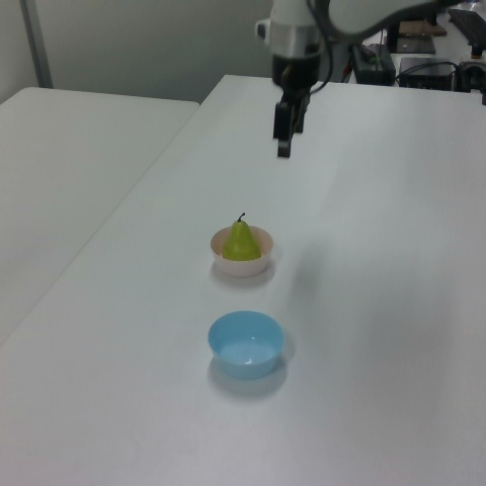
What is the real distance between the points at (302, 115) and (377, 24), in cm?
29.3
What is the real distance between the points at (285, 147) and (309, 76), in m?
0.12
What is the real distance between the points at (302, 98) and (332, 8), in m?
0.21
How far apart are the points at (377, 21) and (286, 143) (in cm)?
26.4
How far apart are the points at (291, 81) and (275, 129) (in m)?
0.08
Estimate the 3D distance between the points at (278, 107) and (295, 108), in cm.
4.4
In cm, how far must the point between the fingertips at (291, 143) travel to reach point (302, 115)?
5.5
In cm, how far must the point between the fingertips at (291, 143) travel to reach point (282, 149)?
5.9
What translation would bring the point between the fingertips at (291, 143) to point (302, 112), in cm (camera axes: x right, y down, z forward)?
2.1, -5.5, 0.7
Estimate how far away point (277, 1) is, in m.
0.92
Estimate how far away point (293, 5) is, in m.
0.90
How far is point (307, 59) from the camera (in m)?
0.97
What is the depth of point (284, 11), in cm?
91.6
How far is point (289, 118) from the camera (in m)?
0.98
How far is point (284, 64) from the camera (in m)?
0.97
